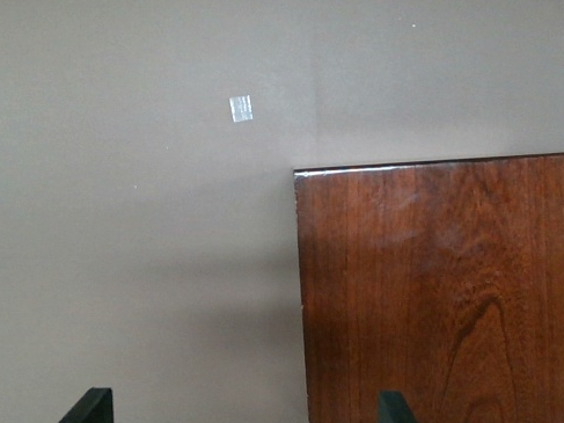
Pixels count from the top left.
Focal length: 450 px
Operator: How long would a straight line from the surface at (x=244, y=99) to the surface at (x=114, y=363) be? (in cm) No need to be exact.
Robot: around 39 centimeters
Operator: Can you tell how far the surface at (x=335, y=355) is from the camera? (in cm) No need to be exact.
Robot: around 37 centimeters
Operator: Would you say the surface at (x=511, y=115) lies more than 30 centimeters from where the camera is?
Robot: yes
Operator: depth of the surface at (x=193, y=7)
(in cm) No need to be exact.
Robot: around 54 centimeters
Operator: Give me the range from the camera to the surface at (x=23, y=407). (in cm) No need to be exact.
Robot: around 60 centimeters
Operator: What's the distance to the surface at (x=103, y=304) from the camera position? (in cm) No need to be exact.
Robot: around 59 centimeters
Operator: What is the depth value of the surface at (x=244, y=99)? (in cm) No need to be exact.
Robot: around 55 centimeters
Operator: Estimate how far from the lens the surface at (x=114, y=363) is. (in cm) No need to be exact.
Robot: around 59 centimeters
